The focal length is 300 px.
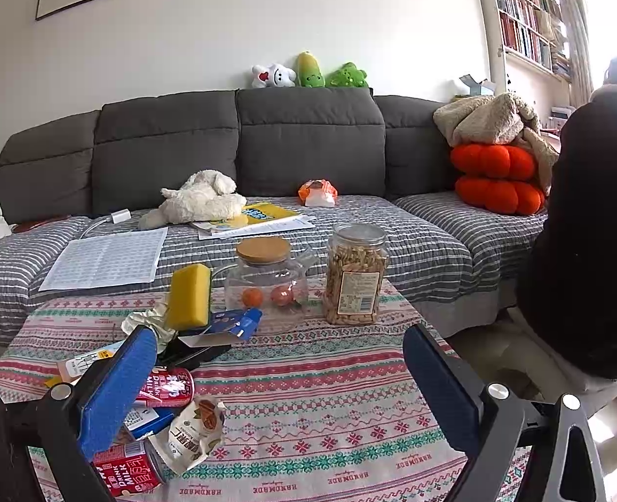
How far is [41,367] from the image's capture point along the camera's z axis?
1.019ft

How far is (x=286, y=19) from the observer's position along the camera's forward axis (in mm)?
1078

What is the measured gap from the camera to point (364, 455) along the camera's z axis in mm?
258

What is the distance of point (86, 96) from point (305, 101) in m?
0.99

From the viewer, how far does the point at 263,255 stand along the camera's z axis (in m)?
0.43

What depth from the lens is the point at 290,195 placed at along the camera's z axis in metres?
1.05

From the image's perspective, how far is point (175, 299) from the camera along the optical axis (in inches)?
15.34

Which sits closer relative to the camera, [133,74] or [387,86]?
[133,74]

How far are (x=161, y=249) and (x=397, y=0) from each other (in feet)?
5.30

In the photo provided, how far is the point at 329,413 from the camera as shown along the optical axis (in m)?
0.32

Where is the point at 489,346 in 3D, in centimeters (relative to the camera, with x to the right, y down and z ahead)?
(53.4, 27.6, 74.1)

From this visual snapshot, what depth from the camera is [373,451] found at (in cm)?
26.3

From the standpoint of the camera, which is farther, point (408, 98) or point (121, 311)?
point (408, 98)

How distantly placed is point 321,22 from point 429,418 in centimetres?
149.1

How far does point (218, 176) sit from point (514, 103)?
1081mm

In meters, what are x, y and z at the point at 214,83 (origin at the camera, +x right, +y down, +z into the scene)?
(-0.389, -0.715, 1.112)

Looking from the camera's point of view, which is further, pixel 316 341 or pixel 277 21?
pixel 277 21
